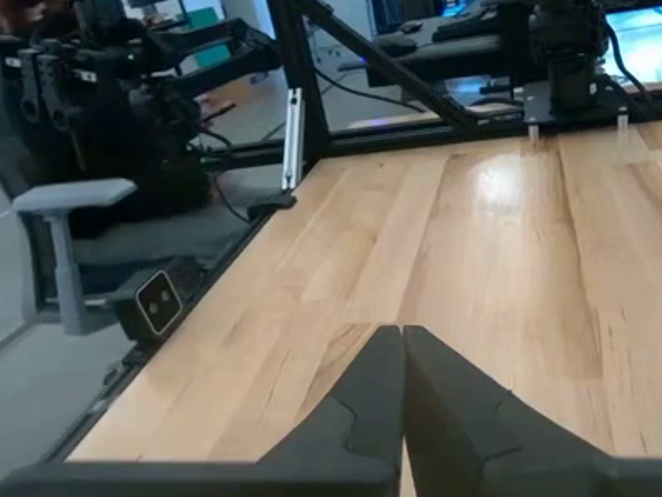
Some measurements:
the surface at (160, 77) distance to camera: 80.6 cm
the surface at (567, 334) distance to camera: 35.5 cm
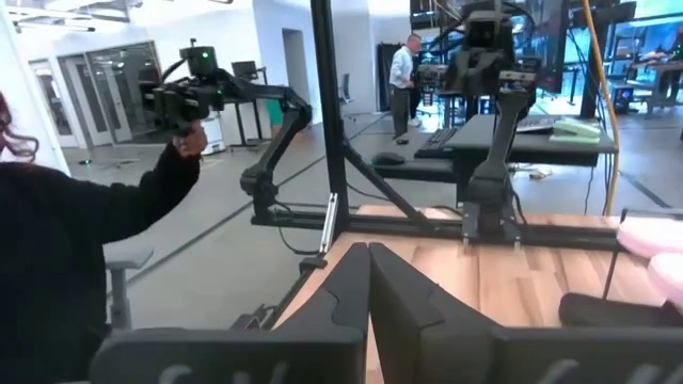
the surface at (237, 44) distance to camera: 519.3 cm
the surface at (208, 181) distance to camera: 416.7 cm
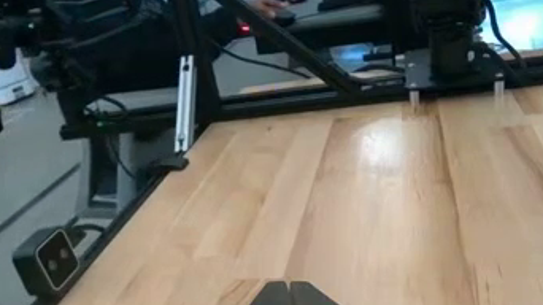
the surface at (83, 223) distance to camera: 50.6 cm
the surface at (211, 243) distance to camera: 47.8 cm
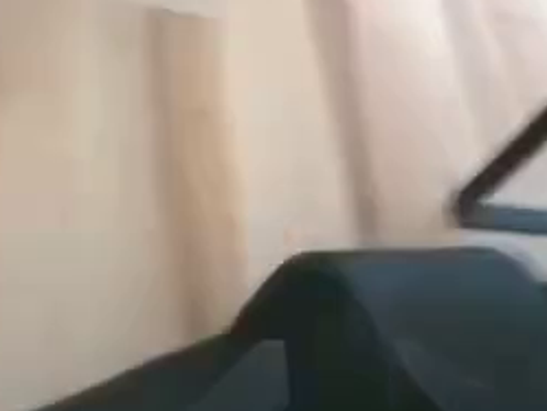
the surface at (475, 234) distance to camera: 26.9 cm
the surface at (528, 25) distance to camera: 35.5 cm
